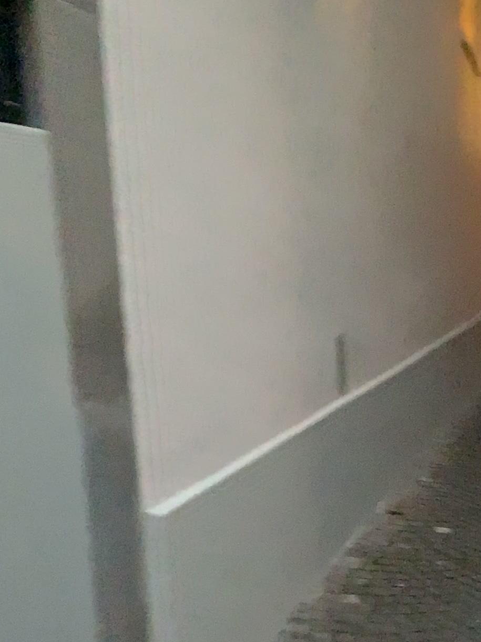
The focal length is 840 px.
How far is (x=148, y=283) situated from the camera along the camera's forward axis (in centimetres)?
228

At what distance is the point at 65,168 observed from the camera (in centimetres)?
198

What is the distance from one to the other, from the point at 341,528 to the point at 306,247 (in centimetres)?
132

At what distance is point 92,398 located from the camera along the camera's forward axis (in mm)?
2056

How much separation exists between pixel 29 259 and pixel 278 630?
1.71m

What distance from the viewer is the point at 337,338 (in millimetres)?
4052

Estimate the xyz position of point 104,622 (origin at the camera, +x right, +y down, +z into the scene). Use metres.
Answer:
(-0.34, 0.75, 2.05)

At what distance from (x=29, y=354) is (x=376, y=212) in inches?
130

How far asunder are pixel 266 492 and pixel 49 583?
4.03 ft

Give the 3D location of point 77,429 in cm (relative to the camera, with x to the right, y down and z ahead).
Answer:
(-39, 26, 199)

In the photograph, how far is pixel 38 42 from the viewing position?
1901mm

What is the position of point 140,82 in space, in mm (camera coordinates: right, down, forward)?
(-265, -634, 2280)

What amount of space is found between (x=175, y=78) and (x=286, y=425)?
1412mm

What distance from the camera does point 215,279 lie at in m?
2.70

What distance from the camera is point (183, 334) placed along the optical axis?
8.13 feet

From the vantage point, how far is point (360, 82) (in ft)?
14.9

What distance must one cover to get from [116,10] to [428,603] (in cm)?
231

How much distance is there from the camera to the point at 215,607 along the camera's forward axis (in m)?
2.54
